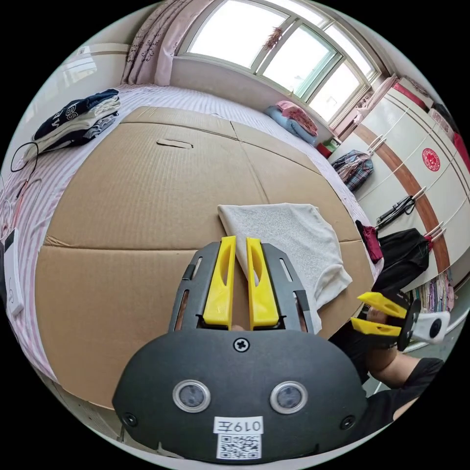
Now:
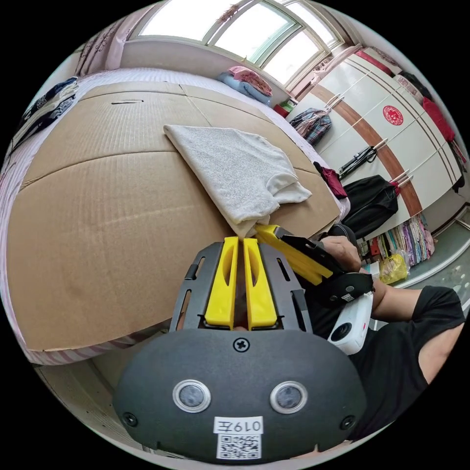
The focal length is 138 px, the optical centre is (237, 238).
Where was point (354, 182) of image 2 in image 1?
[390, 235]
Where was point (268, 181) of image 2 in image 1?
[316, 284]
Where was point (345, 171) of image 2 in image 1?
[383, 222]
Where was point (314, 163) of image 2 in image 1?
[356, 222]
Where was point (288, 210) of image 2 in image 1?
[326, 307]
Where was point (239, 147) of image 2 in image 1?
[295, 237]
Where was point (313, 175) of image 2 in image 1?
[355, 242]
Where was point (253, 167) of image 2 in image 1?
[306, 269]
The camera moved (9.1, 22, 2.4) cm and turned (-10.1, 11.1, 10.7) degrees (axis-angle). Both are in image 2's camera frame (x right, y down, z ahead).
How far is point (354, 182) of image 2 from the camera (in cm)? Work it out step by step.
In image 1: (390, 235)
Lens distortion: too large to triangulate
Depth by eye: about 192.5 cm
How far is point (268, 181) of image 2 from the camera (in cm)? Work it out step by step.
In image 1: (316, 284)
Lens distortion: too large to triangulate
Depth by eye: about 41.5 cm
